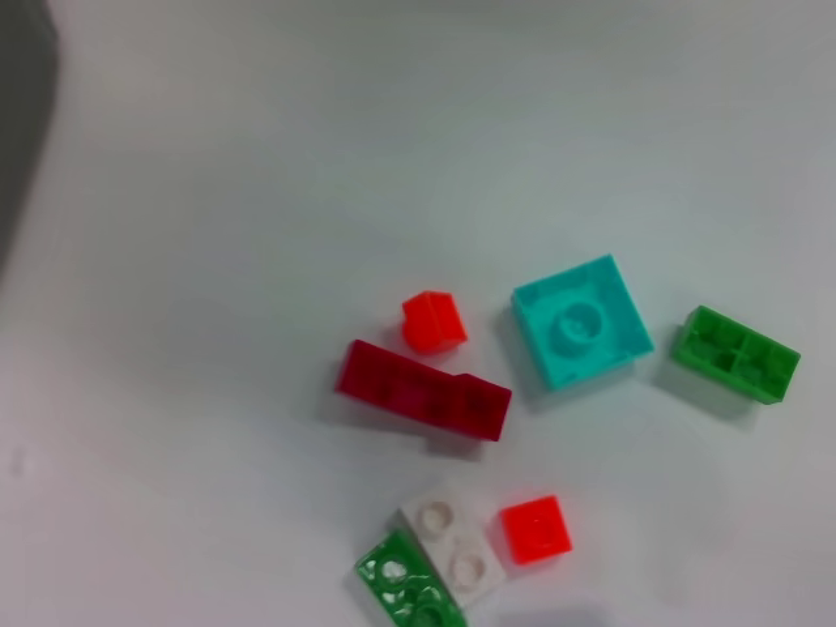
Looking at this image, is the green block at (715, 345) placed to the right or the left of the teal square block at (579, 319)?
right
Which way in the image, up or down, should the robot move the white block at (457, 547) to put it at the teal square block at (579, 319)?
up
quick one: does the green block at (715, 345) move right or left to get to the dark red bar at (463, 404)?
left
